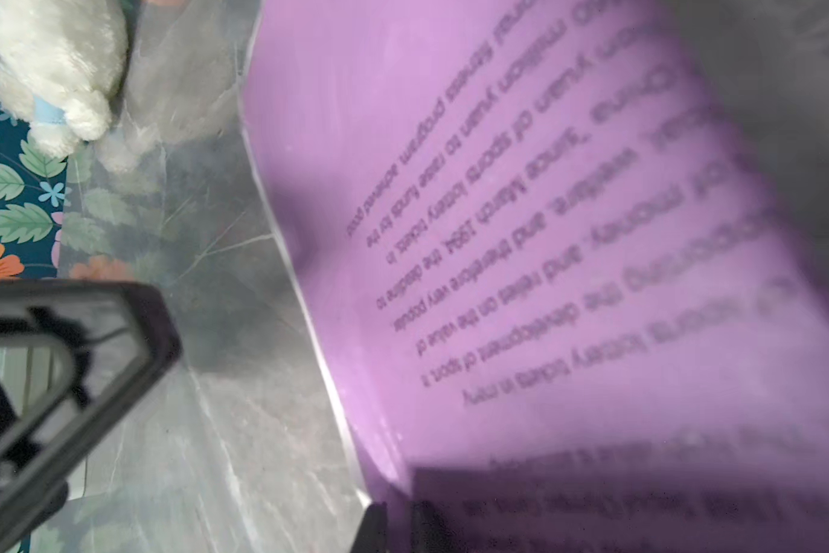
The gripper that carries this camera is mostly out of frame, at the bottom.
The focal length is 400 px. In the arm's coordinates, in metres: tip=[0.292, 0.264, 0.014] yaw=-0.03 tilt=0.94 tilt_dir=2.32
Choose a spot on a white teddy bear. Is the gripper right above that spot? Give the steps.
White teddy bear: at (35, 34)
Spot straight below the gripper: (407, 517)
Gap right in the image: about -0.300 m
Gap up in the image: about 0.250 m
Image right, in the arm's axes = (cos(yaw), sin(yaw)) = (cos(-0.03), sin(-0.03)) = (1.000, -0.030)
Image up, in the arm's axes = (-sin(yaw), cos(yaw)) = (0.030, 1.000)
Move = gap right * image right + gap up * image up = -0.300 * (1.000, -0.030) + 0.250 * (0.030, 1.000) = (-0.292, 0.259) m
Target = tip + move = (0.292, 0.264) + (-0.292, 0.259) = (0.000, 0.523) m
Length of the move = sqrt((-0.292)^2 + 0.259^2) = 0.390 m
Lined up (within 0.02 m)? 0.390 >= 0.02, so no
